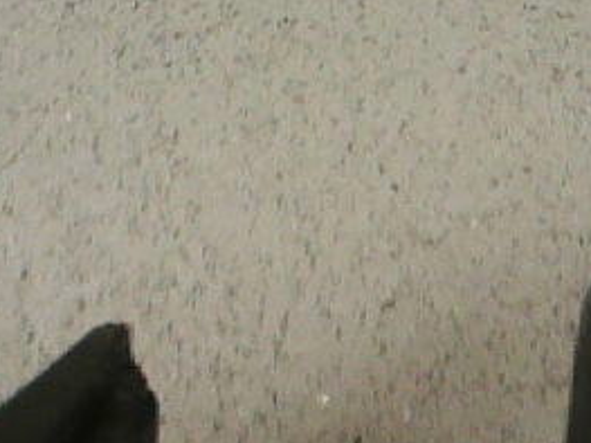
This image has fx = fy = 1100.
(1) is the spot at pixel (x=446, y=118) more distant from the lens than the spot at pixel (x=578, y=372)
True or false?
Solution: true
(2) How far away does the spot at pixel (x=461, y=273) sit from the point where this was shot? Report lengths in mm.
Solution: 326 mm
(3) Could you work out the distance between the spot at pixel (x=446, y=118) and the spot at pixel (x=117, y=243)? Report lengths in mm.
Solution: 108 mm
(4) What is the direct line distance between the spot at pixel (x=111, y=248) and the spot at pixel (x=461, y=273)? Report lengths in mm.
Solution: 105 mm
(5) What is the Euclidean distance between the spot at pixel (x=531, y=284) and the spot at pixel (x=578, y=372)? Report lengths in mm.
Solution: 204 mm
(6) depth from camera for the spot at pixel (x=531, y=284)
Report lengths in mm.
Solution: 323 mm
